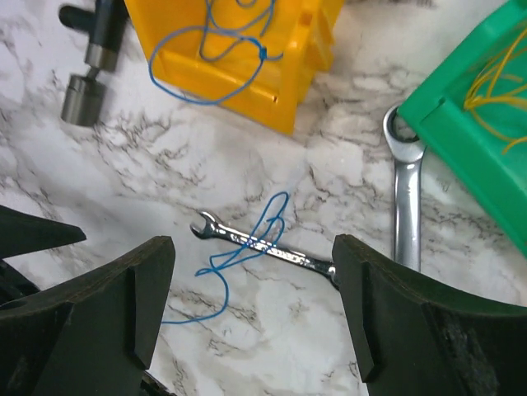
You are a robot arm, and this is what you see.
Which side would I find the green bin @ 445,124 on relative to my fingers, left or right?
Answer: right
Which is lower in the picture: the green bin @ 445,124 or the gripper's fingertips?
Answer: the gripper's fingertips
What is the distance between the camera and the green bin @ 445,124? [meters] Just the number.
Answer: 0.175
